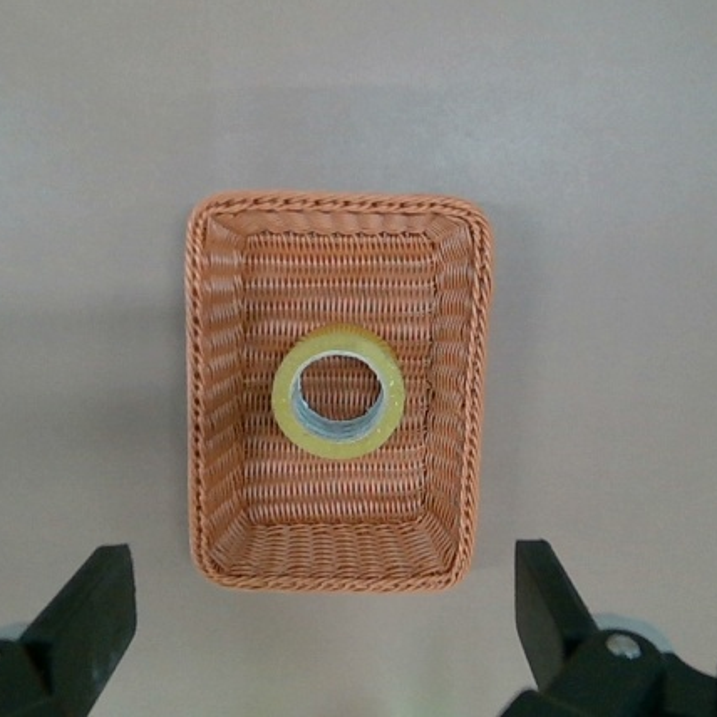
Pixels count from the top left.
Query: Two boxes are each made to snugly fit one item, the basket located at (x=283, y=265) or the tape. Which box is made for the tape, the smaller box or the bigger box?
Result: The smaller box
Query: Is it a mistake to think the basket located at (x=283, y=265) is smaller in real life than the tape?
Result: Yes
